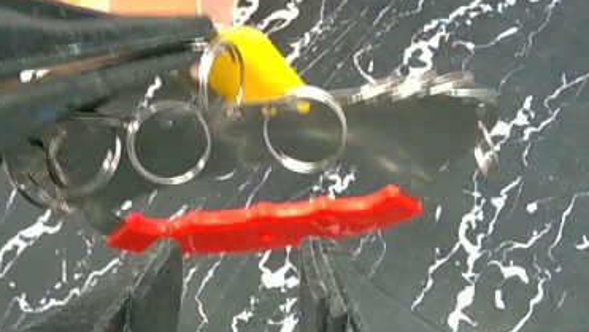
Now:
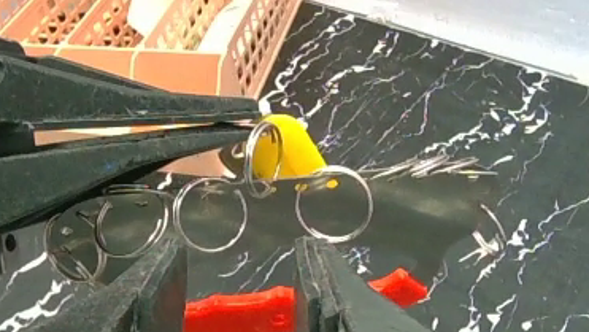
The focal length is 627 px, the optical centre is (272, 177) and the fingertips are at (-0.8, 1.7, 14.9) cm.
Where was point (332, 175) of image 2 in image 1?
[303, 99]
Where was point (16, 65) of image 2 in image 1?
out of view
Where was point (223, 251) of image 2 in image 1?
[187, 179]
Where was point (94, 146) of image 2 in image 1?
[24, 94]
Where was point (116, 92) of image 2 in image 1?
[40, 30]
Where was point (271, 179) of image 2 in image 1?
[235, 103]
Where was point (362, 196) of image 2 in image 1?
[337, 122]
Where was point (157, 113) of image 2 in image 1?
[92, 47]
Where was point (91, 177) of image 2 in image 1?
[26, 126]
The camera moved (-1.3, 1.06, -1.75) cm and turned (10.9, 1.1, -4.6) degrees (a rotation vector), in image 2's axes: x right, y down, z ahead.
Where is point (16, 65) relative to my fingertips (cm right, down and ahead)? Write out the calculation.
In image 1: out of view, so can't triangulate
Depth ≈ 15.3 cm
Right of the camera = (x − centre x) × depth ÷ focal length = (16 − 272) × 15.3 ÷ 627 = -6.2 cm
Down from the camera = (y − centre y) × depth ÷ focal length = (65 − 177) × 15.3 ÷ 627 = -2.7 cm
From the fingertips = (right, down, depth) − fingertips = (-6.2, -2.7, 15.3) − (-0.8, 1.7, 14.9) = (-5.4, -4.4, 0.4) cm
Between the fingers? no
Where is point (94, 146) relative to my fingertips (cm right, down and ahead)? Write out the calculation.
In image 1: (24, 94)
Lens distortion: small
Corrected for the turn = (24, 94) rotated by (-10.9, -1.1, 4.6) degrees = (15, 193)
Parallax in x = 15 − 94 = -79 px
Pixels from centre = 15 − 272 = -257 px
Depth = (focal length × move right − pixels from centre × move ahead) ÷ parallax = (627 × (-1.3) − (-257) × (-1.75)) ÷ (-79) = (-815.1 − 449.75) ÷ (-79) = -1264.85 ÷ (-79) = 16.0 cm
Right of the camera = (x − centre x) × depth ÷ focal length = (94 − 272) × 16.0 ÷ 627 = -4.5 cm
Down from the camera = (y − centre y) × depth ÷ focal length = (146 − 177) × 16.0 ÷ 627 = -0.8 cm
From the fingertips = (right, down, depth) − fingertips = (-4.5, -0.8, 16.0) − (-0.8, 1.7, 14.9) = (-3.7, -2.5, 1.1) cm
Between the fingers? no
